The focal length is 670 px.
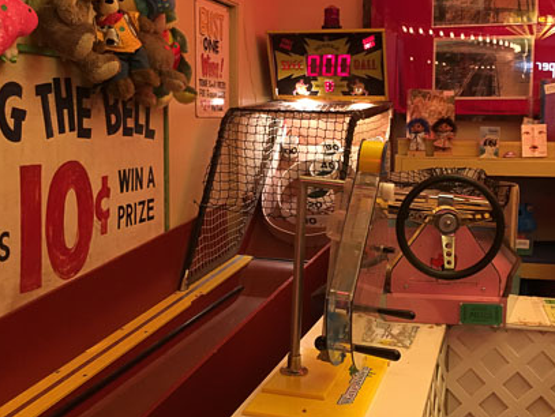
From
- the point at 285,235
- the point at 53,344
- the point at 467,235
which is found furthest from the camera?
the point at 285,235

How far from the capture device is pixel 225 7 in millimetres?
3675

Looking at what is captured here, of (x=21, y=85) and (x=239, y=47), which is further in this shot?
(x=239, y=47)

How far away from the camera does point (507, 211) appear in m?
2.13

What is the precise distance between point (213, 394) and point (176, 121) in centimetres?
172

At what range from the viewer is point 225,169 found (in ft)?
10.7

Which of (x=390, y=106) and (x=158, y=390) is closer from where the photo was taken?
(x=158, y=390)

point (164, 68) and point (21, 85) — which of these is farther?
point (164, 68)

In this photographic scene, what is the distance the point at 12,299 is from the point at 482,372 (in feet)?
4.57

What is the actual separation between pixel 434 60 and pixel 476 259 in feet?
8.54

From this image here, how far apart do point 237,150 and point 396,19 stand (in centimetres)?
158

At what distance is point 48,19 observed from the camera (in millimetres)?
2057

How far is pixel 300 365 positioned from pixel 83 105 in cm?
136

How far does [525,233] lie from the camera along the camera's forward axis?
12.5 ft

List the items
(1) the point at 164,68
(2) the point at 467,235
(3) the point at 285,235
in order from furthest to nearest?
(3) the point at 285,235
(1) the point at 164,68
(2) the point at 467,235

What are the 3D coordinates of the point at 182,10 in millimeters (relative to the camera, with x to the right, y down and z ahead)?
(-448, -934, 3150)

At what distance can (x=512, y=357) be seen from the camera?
5.86 ft

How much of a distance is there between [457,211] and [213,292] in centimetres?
163

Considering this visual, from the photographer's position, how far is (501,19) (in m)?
4.02

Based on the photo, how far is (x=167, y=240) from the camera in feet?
9.44

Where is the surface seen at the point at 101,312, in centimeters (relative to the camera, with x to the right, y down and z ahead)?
(-63, 38, 243)

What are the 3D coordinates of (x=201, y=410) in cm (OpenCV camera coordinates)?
(-17, 46, 154)

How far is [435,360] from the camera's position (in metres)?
1.58
